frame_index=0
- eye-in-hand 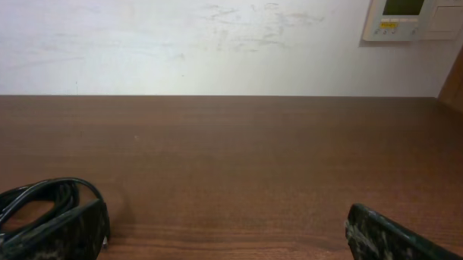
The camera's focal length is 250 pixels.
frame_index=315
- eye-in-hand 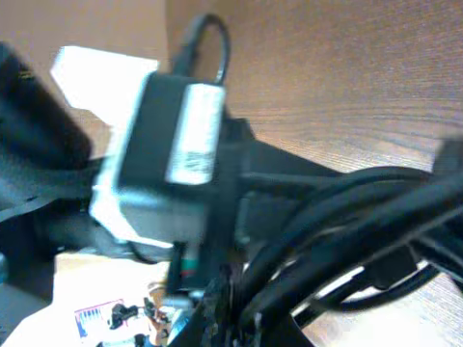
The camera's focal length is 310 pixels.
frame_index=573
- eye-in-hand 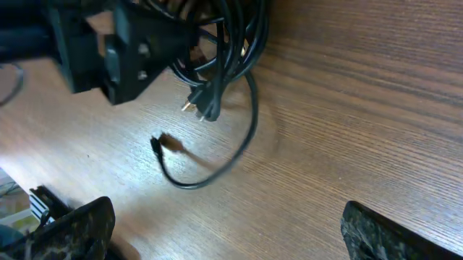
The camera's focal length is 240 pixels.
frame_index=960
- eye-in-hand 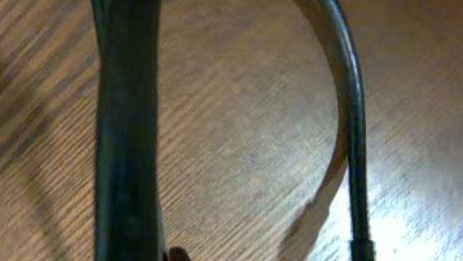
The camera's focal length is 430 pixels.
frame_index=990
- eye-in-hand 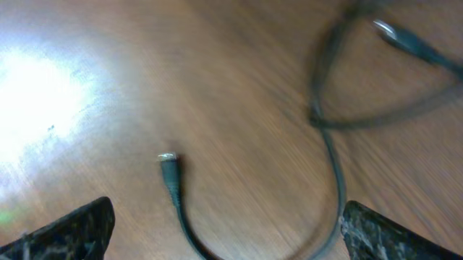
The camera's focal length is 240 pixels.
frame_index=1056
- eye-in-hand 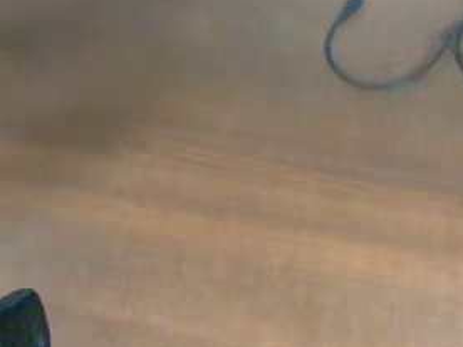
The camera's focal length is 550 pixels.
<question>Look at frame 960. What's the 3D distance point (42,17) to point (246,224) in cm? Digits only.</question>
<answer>10.1</answer>
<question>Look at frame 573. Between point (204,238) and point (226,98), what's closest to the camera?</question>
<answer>point (226,98)</answer>
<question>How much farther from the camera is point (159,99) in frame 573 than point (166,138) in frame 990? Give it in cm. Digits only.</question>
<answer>6.2</answer>
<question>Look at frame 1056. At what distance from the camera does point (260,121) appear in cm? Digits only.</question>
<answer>63.0</answer>
